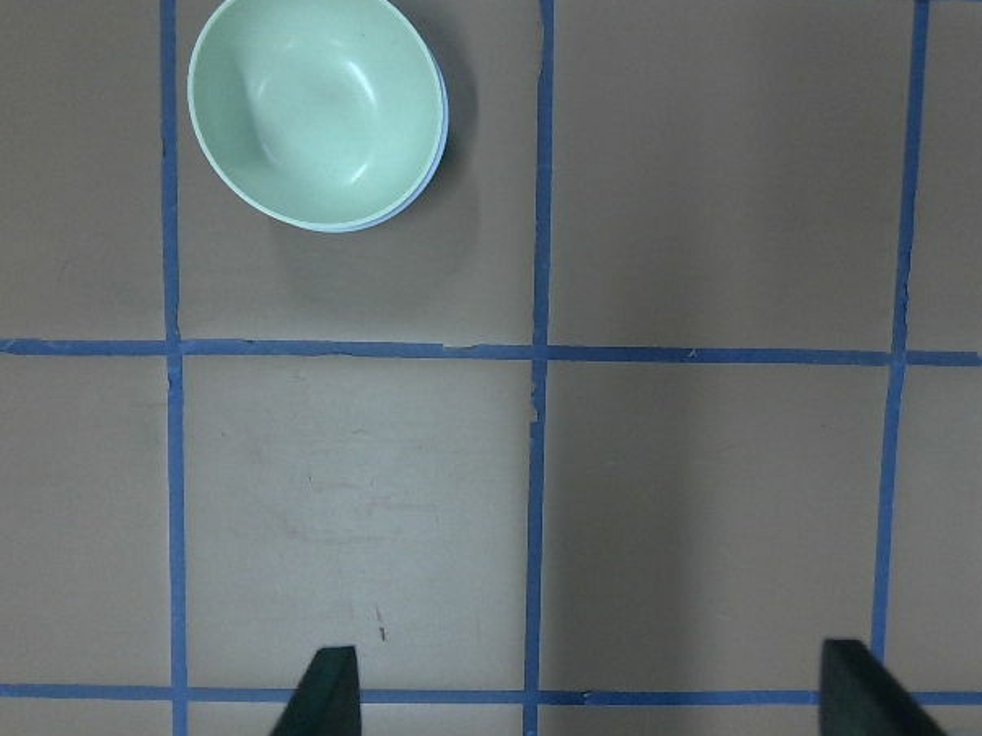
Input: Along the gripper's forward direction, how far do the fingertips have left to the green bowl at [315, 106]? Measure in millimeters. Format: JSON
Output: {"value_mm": 342}
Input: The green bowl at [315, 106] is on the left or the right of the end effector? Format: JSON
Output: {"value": "left"}
